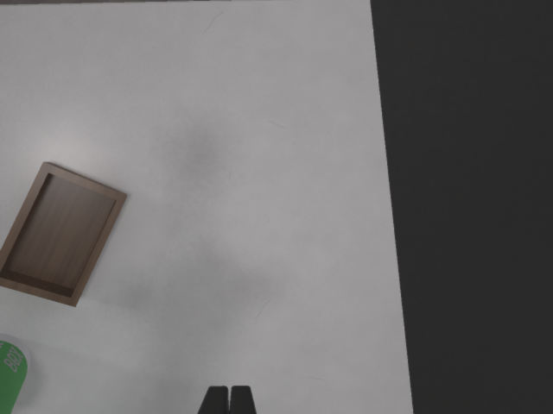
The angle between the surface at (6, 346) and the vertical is 0 degrees.
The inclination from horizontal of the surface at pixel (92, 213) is 0 degrees.
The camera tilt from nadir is 23 degrees.
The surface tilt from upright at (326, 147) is 90 degrees.
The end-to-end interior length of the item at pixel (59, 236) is 9.6 centimetres.
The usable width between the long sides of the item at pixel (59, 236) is 5.9 centimetres.
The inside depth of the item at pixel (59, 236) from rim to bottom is 2.6 centimetres.
